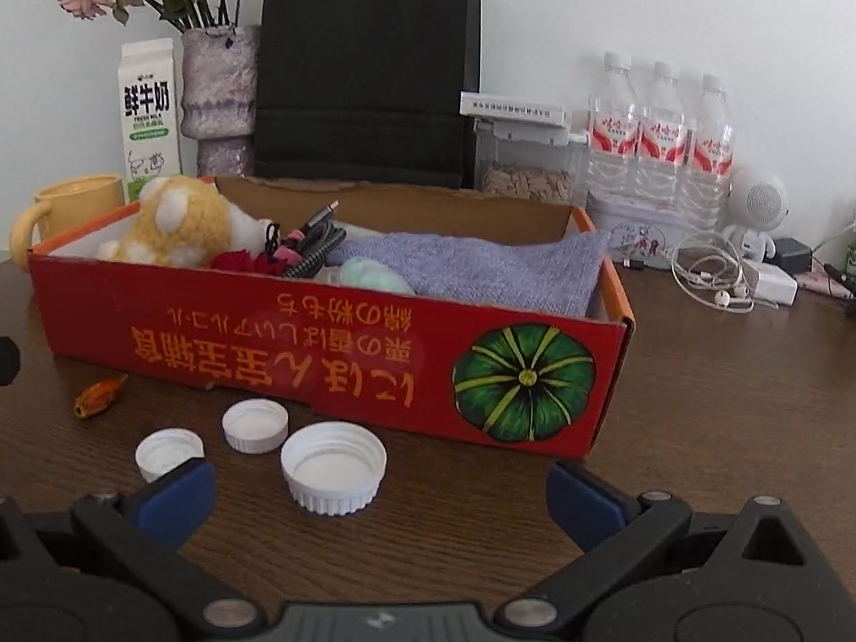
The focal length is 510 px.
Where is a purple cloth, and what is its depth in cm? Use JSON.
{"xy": [478, 266], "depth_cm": 27.0}
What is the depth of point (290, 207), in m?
0.442
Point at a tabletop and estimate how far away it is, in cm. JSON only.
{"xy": [725, 431], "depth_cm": 23.7}
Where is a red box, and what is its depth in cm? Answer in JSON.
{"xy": [314, 356], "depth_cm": 22.8}
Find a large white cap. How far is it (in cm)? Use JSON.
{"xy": [332, 467], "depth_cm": 19.9}
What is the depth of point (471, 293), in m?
0.252
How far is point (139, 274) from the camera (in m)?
0.232
